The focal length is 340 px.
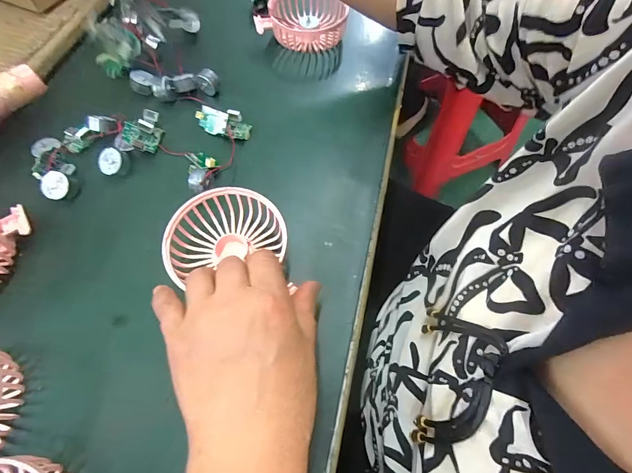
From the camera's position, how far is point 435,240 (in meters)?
0.334

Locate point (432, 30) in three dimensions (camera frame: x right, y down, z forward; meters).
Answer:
(0.105, -0.186, 0.306)

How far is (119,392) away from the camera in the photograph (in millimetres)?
236

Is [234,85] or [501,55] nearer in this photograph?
[501,55]

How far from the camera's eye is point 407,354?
1.095 feet

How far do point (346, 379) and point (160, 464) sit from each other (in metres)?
0.132

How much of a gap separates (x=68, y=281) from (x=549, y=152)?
37.1 cm

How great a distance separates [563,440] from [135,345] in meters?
0.264

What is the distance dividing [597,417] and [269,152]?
1.033 feet

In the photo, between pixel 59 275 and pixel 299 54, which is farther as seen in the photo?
pixel 299 54

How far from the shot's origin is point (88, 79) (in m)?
0.376

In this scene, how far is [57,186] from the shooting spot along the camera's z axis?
0.969 feet

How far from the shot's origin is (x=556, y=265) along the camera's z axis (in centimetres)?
20.9

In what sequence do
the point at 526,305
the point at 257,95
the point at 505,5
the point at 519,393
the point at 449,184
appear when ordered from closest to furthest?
the point at 519,393 < the point at 526,305 < the point at 505,5 < the point at 257,95 < the point at 449,184

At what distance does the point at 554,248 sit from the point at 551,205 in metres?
0.029

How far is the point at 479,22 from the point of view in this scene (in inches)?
10.97

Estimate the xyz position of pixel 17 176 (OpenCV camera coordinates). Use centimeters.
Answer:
(-27.7, -5.6, 31.5)

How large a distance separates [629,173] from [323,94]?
0.969 ft

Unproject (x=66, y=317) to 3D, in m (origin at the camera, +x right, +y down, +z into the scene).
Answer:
(-0.190, 0.062, 0.258)

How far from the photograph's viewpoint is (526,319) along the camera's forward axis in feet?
0.728

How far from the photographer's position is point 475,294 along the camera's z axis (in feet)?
0.866

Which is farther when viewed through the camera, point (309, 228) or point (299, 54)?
point (299, 54)

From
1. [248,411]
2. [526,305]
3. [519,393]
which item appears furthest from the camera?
[526,305]
